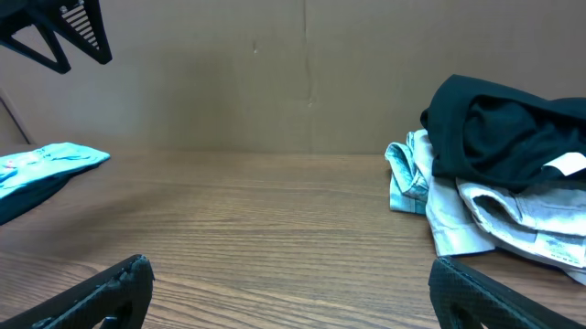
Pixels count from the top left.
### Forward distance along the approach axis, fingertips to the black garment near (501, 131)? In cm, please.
24.6

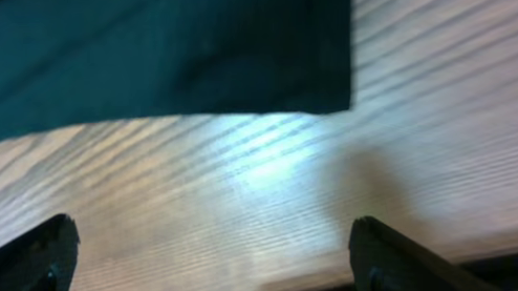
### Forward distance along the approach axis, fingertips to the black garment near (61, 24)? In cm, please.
10.4

